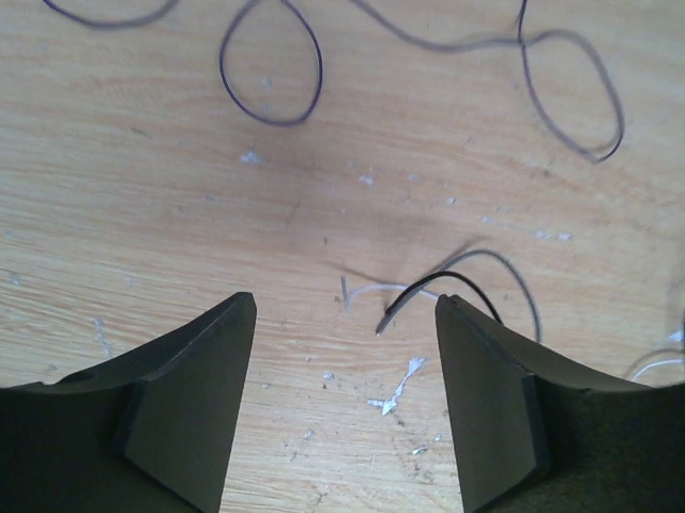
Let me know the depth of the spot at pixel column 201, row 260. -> 23.0 centimetres
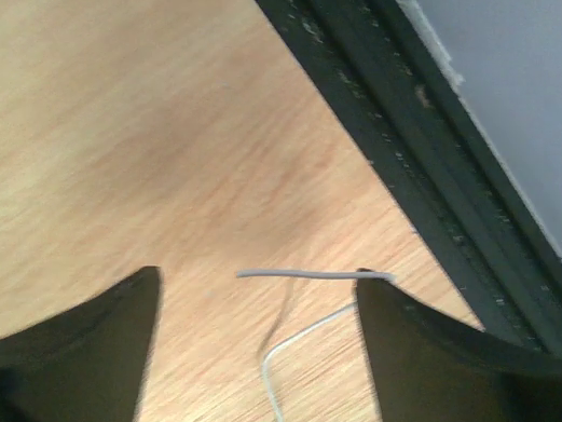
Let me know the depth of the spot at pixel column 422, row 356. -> 8.6 centimetres
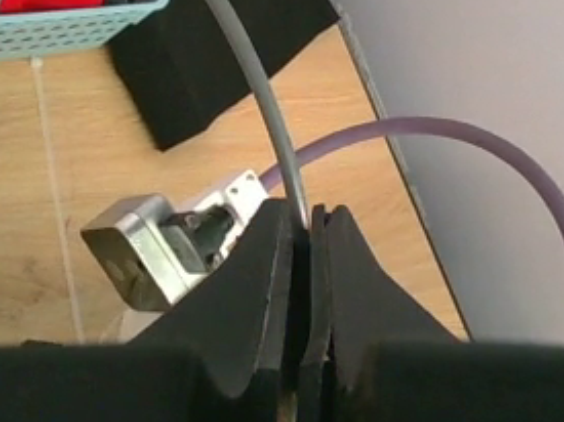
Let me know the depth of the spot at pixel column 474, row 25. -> 84.9 centimetres
